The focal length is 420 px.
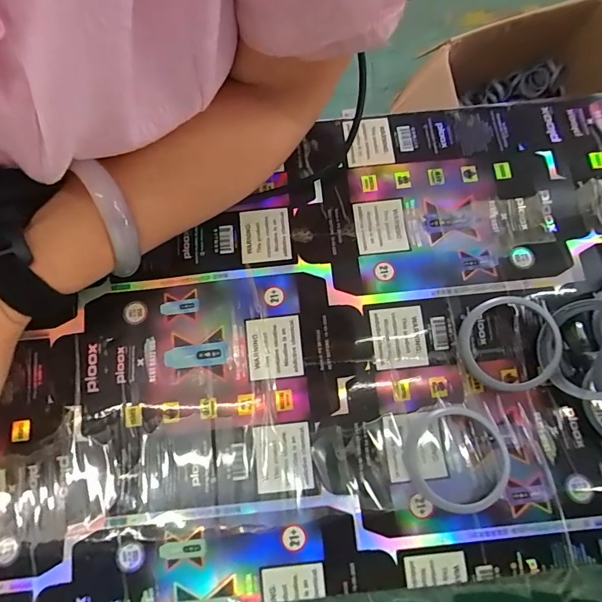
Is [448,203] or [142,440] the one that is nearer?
[142,440]

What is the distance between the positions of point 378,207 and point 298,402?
14.5 cm

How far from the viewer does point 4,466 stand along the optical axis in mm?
262

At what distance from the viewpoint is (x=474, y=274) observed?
27.5 centimetres

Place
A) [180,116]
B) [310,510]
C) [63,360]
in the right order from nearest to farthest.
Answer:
[180,116] < [310,510] < [63,360]

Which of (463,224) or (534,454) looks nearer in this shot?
(534,454)

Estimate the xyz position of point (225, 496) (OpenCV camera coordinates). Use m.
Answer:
(-0.045, 0.117, 0.249)

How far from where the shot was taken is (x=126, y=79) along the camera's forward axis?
0.573 feet

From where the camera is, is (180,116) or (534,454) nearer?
(180,116)

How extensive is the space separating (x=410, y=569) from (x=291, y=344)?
146mm

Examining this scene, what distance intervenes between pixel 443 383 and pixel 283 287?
0.390 ft

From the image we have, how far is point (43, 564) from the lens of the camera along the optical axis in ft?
0.79

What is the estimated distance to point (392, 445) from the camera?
0.25 meters

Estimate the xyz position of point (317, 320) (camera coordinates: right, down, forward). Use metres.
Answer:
(0.011, 0.013, 0.272)

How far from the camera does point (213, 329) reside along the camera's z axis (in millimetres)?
276

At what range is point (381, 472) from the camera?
248mm

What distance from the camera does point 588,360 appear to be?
10.30 inches

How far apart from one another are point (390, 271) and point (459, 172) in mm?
95

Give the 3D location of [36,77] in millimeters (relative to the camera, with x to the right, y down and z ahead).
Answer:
(-100, -84, 163)

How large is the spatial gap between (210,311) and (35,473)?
145 millimetres

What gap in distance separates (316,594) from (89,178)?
0.861 ft

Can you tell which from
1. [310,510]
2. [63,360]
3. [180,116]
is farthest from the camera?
[63,360]

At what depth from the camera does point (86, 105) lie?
180 millimetres
